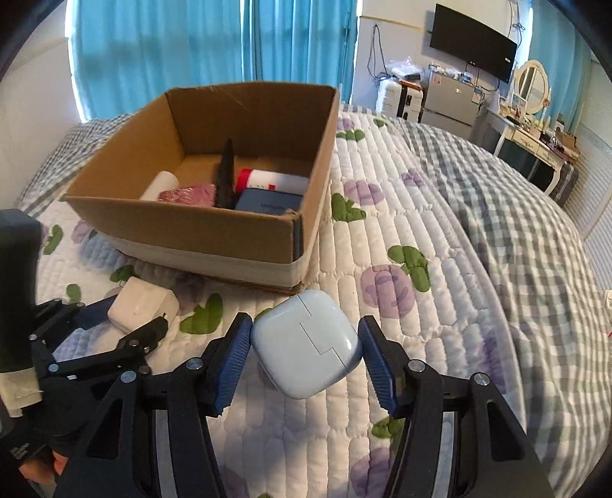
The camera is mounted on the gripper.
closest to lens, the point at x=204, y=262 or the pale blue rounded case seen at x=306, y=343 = pale blue rounded case seen at x=306, y=343
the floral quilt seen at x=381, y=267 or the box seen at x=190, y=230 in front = box
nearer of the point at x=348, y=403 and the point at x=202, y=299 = point at x=348, y=403
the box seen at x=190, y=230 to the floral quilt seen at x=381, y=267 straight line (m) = 0.147
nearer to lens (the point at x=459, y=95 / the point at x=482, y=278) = point at x=482, y=278
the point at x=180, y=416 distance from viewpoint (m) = 0.047
